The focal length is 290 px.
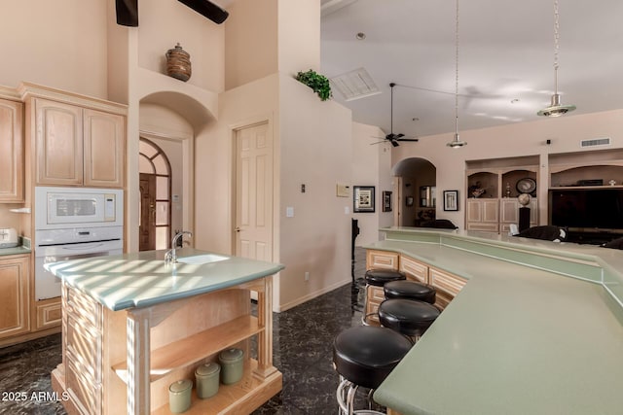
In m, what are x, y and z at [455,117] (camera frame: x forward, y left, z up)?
(7.03, -3.53, 2.23)

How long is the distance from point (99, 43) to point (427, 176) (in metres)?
10.3

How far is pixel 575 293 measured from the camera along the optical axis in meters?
1.45

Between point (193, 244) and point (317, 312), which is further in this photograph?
point (193, 244)

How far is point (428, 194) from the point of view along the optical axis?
10.5 metres

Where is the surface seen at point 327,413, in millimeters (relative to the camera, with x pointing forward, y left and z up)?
(1781, -100, -1286)

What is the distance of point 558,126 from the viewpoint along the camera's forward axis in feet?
22.0

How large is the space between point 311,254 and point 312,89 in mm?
2228

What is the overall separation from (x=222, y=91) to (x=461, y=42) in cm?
359

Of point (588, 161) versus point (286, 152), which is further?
point (588, 161)

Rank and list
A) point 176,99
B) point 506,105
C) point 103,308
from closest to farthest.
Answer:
point 103,308, point 176,99, point 506,105

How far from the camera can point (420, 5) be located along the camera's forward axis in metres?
3.58

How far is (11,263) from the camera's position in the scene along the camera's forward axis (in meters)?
2.55

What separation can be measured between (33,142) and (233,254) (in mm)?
2306

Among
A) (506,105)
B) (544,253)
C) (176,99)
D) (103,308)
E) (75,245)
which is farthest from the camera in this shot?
(506,105)

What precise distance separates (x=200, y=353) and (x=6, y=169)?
2.75 m

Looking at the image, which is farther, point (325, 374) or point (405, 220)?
point (405, 220)

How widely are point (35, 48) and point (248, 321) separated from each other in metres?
3.68

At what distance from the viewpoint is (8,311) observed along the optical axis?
2.55 meters

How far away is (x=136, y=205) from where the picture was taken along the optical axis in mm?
3324

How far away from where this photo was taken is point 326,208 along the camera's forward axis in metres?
4.18

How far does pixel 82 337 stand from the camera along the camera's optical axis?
65.1 inches

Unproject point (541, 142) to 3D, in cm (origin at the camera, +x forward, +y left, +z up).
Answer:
(689, -555, 157)
